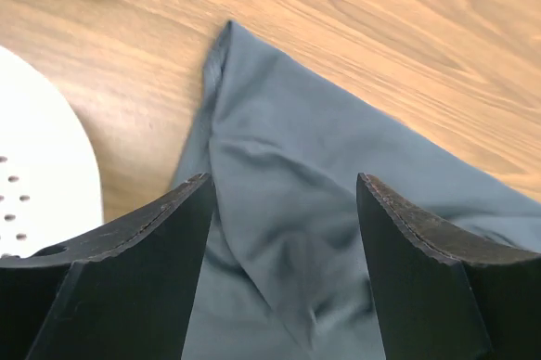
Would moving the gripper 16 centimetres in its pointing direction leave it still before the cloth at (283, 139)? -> No
